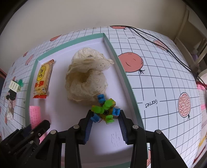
The camera's distance to the point at (78,47) is greater than its distance to the block toy at (105,110) by 9.0 cm.
The camera's distance to the point at (138,49) is greater than its distance to the point at (65,95) by 3.8 cm.
The real-world distance between the block toy at (105,110) and the point at (78,47) is approximately 19.2 cm.
Measured from the camera, the farther of the point at (101,23) and the point at (43,94) is the point at (101,23).
Along the camera's viewing axis, the point at (131,84) is 14.7 cm out.
In this image, the depth of the point at (69,43) is roughly 17.9 cm.
